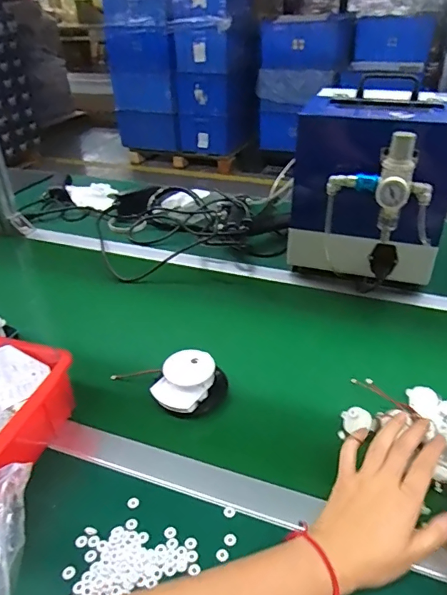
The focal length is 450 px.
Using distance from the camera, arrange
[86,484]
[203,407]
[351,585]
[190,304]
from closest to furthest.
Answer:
1. [351,585]
2. [86,484]
3. [203,407]
4. [190,304]

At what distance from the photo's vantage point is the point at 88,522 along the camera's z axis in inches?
17.79

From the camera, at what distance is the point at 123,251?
92.1 centimetres

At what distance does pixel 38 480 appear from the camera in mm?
503

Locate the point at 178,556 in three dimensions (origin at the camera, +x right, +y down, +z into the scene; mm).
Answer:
(-43, 244, 428)

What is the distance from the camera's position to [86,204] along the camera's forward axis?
107.9 centimetres

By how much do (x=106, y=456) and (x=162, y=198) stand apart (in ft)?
2.24

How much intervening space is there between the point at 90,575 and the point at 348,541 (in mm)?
235

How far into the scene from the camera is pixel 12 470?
37.7 centimetres

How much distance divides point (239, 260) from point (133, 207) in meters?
0.31

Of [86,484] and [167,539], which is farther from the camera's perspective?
[86,484]

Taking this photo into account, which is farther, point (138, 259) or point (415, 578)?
point (138, 259)

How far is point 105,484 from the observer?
1.612 ft

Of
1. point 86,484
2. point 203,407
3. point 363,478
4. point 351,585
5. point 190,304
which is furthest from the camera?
point 190,304

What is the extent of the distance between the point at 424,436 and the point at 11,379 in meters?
0.46

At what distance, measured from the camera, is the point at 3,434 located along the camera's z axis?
446mm

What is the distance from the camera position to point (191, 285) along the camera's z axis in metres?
0.84

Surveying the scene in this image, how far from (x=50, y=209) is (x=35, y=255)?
0.425 feet

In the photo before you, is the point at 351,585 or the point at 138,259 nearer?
the point at 351,585

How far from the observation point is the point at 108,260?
900 millimetres

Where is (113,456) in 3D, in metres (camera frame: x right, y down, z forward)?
(-0.125, 0.182, 0.519)

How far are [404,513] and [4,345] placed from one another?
0.47 m

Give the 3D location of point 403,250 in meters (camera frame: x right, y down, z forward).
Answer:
(0.297, -0.077, 0.752)
